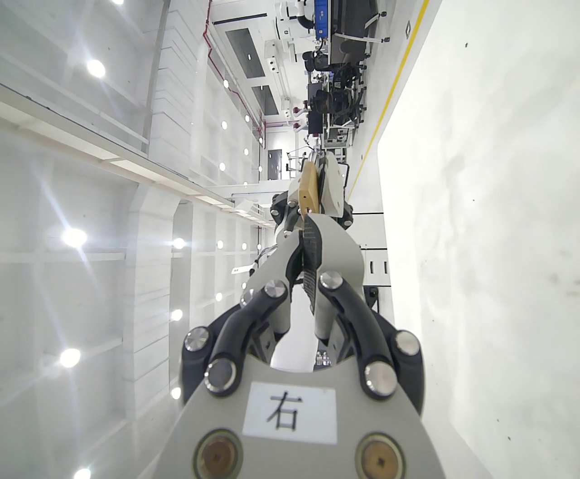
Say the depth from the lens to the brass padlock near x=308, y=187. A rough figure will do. 17cm
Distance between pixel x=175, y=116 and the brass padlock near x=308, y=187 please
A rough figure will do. 451cm
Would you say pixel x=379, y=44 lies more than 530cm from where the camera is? no
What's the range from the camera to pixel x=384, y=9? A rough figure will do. 244cm
